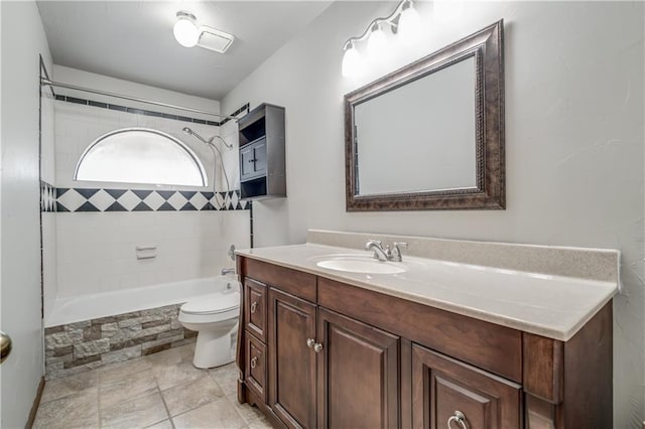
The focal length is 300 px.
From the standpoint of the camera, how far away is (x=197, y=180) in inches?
133

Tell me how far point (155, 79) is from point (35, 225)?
173 centimetres

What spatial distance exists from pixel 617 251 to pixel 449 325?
1.90 feet

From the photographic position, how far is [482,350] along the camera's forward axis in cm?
69

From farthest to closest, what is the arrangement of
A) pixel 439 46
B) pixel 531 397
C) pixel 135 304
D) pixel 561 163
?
pixel 135 304 > pixel 439 46 > pixel 561 163 > pixel 531 397

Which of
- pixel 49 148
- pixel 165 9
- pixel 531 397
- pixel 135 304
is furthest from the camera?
pixel 135 304

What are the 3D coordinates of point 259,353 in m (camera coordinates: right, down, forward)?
(-0.34, 0.75, 1.60)

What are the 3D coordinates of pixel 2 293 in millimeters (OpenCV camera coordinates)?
(-1245, 308, 1164)

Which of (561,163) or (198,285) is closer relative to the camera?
(561,163)

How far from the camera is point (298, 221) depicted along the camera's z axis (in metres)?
2.22

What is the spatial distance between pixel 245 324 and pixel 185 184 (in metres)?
2.16

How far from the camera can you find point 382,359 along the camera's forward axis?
0.93m

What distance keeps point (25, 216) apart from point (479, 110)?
2217 millimetres

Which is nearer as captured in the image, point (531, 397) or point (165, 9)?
point (531, 397)

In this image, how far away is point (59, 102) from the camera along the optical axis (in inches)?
103

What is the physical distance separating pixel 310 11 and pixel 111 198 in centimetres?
243

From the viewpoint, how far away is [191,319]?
2.13 m

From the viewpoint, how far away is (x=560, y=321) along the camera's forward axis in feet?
1.96

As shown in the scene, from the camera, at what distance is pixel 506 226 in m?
1.12

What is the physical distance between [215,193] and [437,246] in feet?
8.93

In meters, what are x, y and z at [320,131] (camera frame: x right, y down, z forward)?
(-0.01, -0.55, 1.98)

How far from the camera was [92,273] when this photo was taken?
2.72 metres
